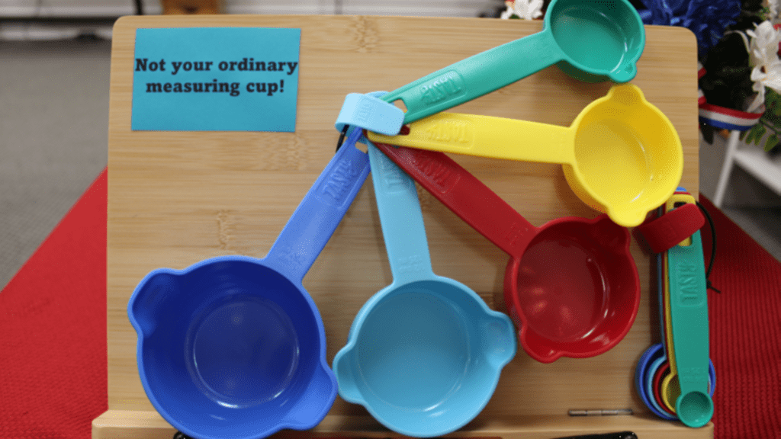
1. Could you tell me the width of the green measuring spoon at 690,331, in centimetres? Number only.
1.9
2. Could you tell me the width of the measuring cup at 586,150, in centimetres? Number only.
6.1
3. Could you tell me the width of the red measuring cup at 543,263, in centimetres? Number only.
7.3
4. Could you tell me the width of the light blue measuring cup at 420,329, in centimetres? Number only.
9.1
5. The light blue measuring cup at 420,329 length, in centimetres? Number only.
15.5
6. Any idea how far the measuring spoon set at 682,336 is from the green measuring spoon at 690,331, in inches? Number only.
0.2
